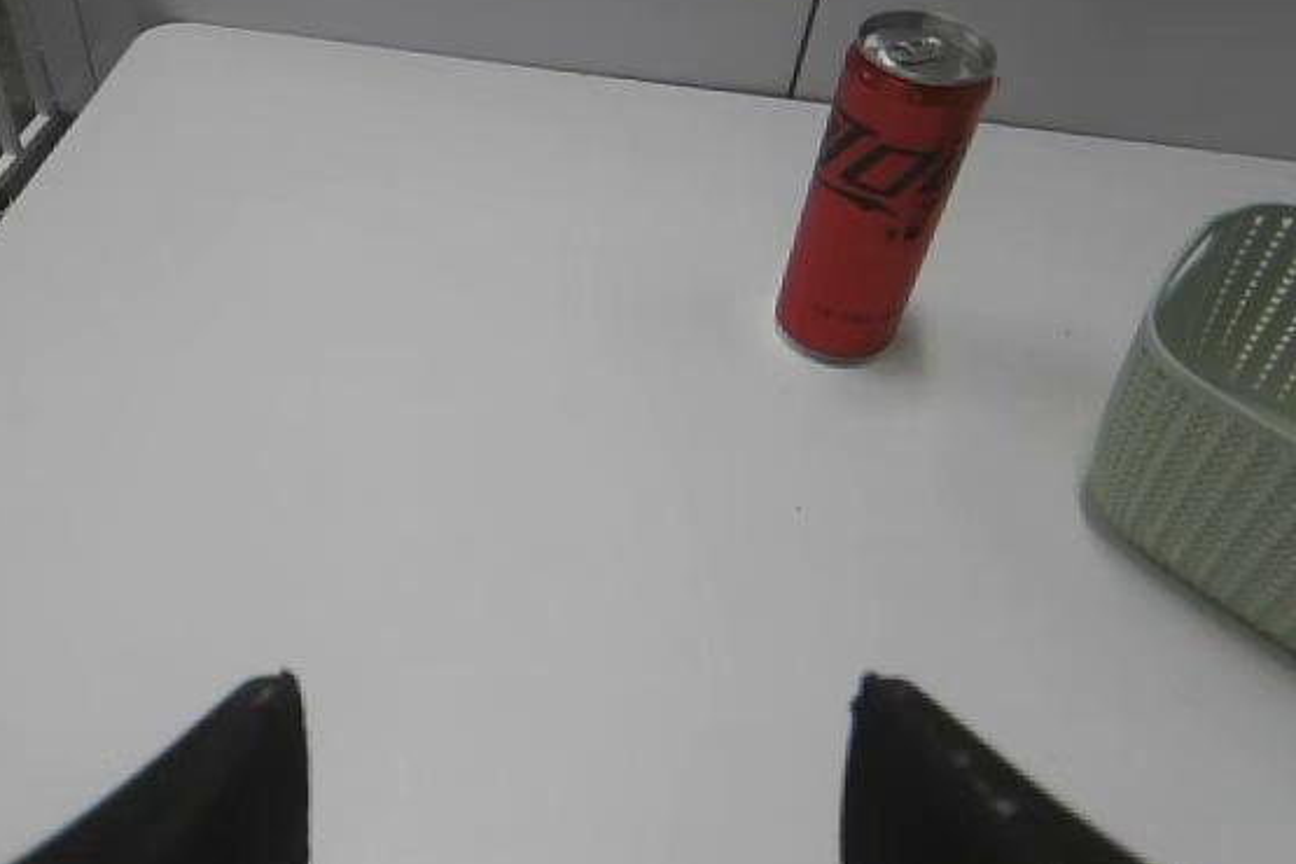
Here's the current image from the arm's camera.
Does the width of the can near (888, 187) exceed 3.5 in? No
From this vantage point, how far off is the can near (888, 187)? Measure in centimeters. Maybe 46.1 cm.
